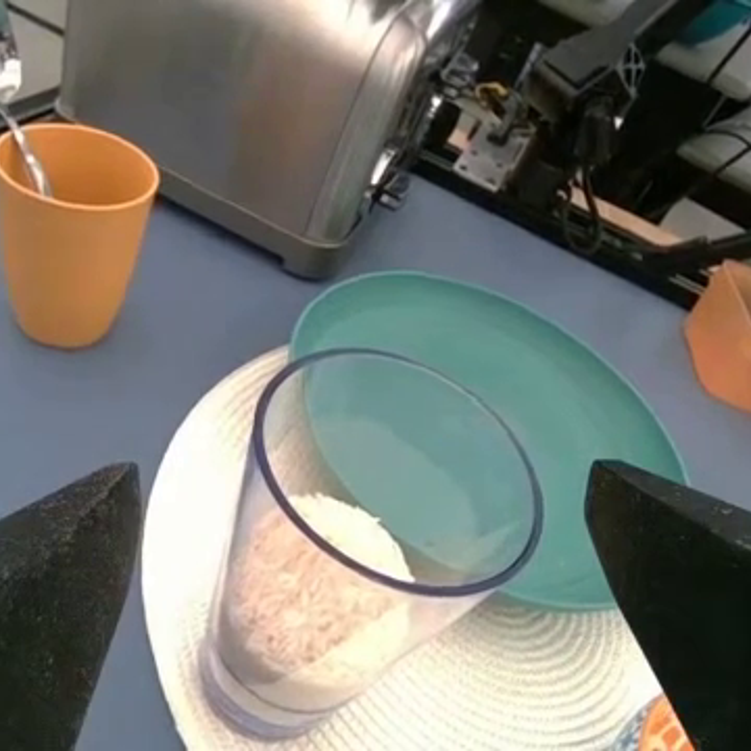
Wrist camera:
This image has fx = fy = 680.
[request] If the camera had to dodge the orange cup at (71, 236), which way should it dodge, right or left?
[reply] right
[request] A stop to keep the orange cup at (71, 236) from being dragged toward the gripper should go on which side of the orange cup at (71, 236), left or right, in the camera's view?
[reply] right
